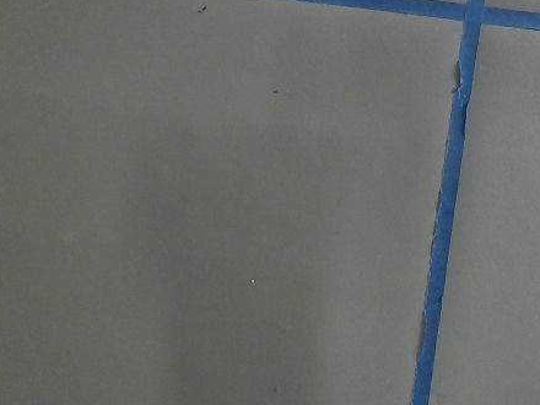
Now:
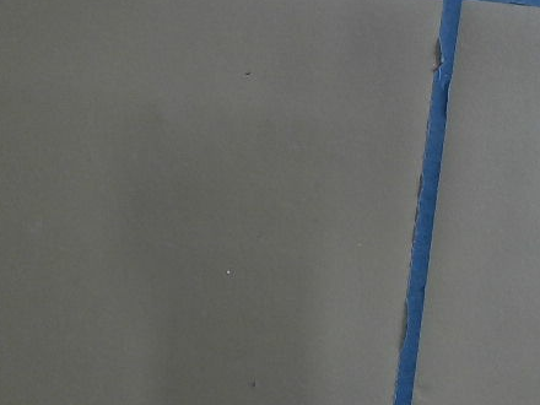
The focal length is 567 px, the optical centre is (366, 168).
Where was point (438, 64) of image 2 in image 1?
[457, 85]
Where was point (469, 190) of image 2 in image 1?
[485, 206]
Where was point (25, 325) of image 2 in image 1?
[55, 331]
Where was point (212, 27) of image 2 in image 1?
[242, 47]
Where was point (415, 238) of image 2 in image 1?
[433, 252]
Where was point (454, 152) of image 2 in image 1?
[472, 170]
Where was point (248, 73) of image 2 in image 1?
[275, 91]
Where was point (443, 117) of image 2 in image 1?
[461, 135]
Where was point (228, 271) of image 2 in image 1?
[253, 281]
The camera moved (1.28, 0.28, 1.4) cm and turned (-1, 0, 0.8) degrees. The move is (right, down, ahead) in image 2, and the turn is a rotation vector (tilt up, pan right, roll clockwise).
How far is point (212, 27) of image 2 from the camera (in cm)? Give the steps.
Match in image 1: (242, 47)
Lens distortion: small
Without the rotation = (242, 47) rotated by (1, 0, -0.8) degrees = (240, 38)
Disparity in x = 240 − 212 = 28 px
Pixels from centre = 240 − 366 = -126 px
Depth = (focal length × move right − pixels from centre × move ahead) / disparity = (567 × 1.28 − (-126) × 1.4) / 28 = (725.76 − (-176.4)) / 28 = 902.16 / 28 = 32.2 cm
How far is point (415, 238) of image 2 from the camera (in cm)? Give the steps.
Match in image 1: (433, 252)
Lens distortion: small
Without the rotation = (433, 252) rotated by (1, 0, -0.8) degrees = (434, 241)
Disparity in x = 434 − 415 = 19 px
Pixels from centre = 434 − 366 = 68 px
Depth = (focal length × move right − pixels from centre × move ahead) / disparity = (567 × 1.28 − 68 × 1.4) / 19 = (725.76 − 95.2) / 19 = 630.56 / 19 = 33.2 cm
